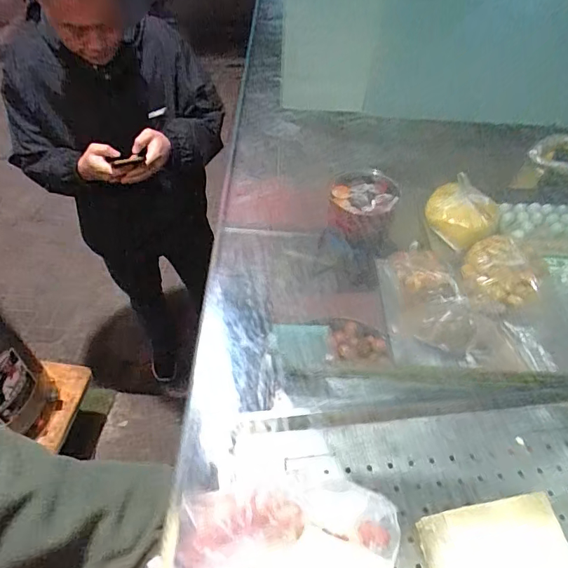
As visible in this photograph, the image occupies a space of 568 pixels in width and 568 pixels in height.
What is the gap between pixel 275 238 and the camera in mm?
2178

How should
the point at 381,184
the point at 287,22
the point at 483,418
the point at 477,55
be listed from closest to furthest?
the point at 287,22, the point at 483,418, the point at 477,55, the point at 381,184

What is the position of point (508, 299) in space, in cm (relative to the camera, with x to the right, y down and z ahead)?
(58.6, 4.1, 118.2)

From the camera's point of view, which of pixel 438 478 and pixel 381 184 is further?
pixel 381 184

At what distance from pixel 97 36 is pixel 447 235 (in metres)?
1.234

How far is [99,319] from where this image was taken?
2178mm

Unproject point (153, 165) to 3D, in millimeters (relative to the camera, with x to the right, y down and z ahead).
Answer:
(-302, -275, 1053)

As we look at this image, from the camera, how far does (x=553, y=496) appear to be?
590mm

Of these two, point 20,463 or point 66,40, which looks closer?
point 20,463

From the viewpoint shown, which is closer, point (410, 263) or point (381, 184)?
point (410, 263)

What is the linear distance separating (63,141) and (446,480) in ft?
3.614

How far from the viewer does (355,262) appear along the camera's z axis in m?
2.246

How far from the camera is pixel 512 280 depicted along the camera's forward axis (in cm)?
124.1

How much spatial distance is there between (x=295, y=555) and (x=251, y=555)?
1.37 inches

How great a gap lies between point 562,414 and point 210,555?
0.554m

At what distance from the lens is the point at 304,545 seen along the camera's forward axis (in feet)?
1.170

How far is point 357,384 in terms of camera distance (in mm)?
682

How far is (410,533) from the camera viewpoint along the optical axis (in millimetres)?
547

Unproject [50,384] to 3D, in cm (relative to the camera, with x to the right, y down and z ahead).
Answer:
(-72.5, 31.3, 141.0)

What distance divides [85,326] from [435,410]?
1912mm

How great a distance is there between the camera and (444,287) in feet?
4.011

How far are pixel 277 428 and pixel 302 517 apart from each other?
246 mm

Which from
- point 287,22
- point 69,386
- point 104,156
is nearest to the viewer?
point 287,22
